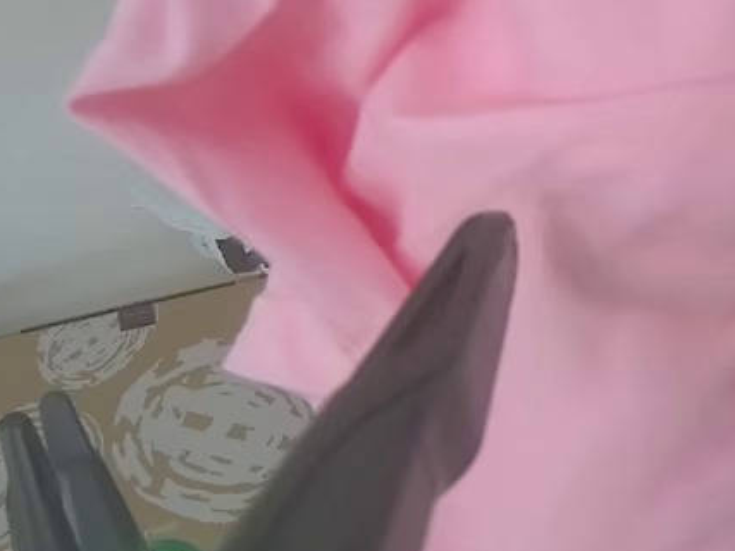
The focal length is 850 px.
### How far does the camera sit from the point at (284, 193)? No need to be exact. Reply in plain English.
It's roughly 0.14 m from the lens.

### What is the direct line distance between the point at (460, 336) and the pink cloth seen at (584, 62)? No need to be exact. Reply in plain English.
approx 0.04 m

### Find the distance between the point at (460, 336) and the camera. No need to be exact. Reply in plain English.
About 0.09 m.

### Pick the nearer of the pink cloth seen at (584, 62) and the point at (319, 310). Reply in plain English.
The pink cloth seen at (584, 62) sits closer.

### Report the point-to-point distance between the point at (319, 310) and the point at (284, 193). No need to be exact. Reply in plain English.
approx 0.02 m

